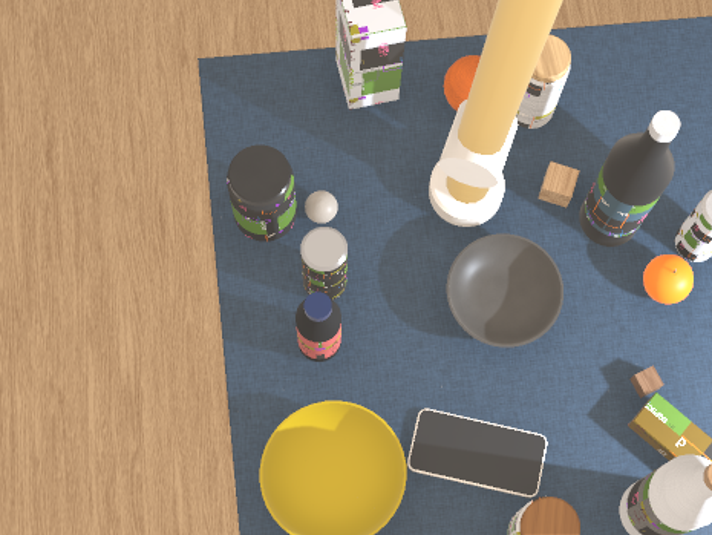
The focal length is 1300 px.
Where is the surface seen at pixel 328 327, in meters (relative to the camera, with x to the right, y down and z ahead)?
(-0.030, 0.066, 1.445)

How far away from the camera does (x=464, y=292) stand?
62.35 inches

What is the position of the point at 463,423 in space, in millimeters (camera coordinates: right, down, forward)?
(127, 185, 1536)

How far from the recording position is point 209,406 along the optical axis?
88.48 inches

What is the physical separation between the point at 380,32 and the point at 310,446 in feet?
1.594

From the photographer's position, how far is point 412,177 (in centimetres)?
163.6

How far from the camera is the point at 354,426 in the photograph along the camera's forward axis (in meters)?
1.528

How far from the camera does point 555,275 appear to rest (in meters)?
1.569

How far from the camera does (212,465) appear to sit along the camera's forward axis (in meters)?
2.218

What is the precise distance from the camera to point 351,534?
1484 millimetres

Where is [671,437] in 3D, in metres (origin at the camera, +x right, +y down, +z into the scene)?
(0.371, 0.201, 1.508)

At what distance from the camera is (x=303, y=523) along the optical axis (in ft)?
4.899

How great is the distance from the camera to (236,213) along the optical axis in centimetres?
154.8
